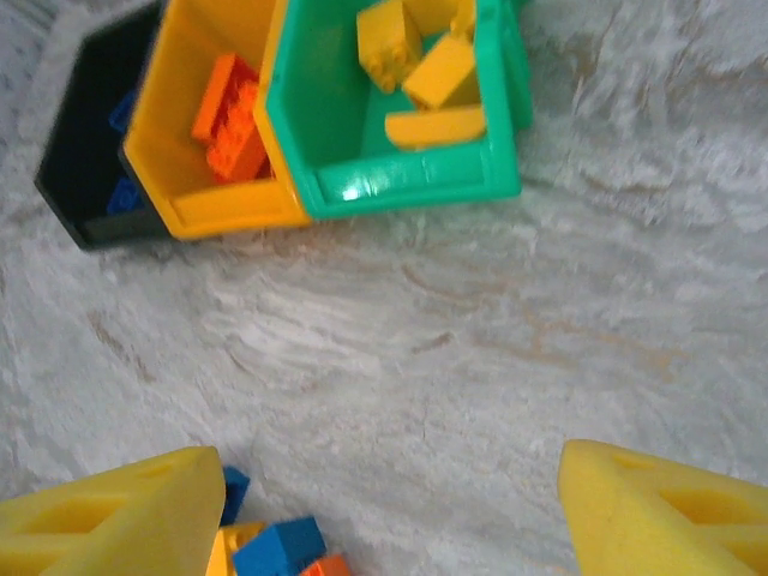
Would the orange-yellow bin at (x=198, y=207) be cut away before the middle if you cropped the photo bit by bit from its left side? Yes.
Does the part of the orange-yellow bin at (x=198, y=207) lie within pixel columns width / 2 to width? No.
